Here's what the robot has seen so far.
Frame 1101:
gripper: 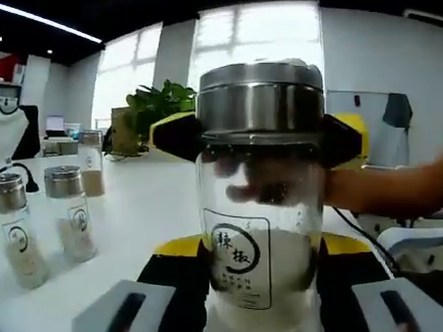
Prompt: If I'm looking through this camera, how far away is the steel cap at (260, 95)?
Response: About 0.06m

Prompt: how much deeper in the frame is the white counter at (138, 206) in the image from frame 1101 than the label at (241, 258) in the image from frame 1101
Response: About 0.26m

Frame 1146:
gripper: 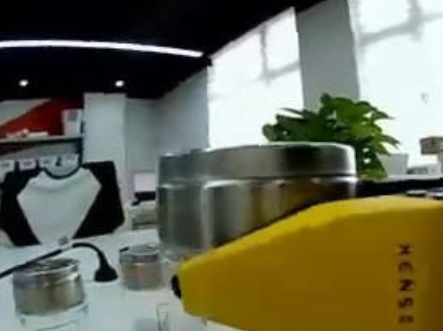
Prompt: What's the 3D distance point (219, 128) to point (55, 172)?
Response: About 3.34m

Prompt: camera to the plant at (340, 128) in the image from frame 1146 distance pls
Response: About 0.85m

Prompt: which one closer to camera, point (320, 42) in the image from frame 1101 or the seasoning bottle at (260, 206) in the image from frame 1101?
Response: The seasoning bottle at (260, 206) in the image from frame 1101

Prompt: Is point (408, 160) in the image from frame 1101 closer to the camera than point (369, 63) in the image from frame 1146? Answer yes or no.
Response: Yes

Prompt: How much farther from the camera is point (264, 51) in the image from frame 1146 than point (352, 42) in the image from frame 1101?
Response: 1.96m

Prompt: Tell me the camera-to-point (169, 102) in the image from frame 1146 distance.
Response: About 5.57m

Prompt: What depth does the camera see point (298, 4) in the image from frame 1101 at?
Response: About 1.94m

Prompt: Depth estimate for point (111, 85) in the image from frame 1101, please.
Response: About 3.30m

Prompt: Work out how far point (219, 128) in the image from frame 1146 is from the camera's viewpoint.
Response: About 4.39m

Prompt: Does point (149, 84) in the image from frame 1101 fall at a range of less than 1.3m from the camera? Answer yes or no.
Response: No

